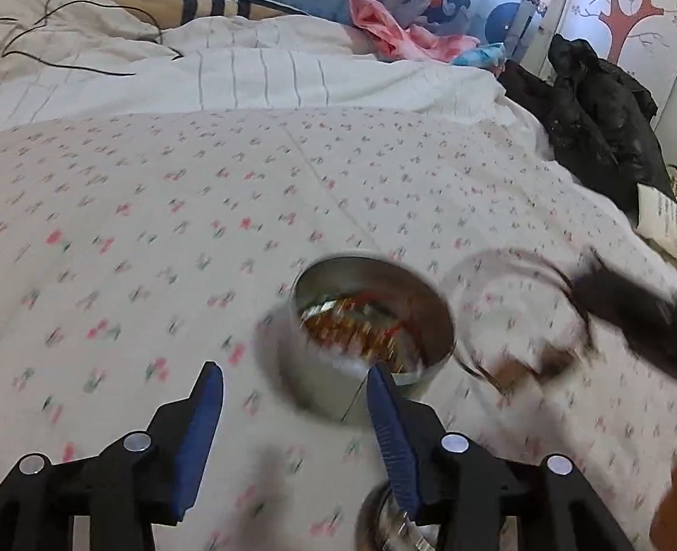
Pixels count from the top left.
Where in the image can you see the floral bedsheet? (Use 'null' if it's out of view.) column 54, row 278
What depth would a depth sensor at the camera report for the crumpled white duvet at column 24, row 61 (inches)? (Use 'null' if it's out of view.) 15.0 inches
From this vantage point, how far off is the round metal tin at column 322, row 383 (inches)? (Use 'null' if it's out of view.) 7.2 inches
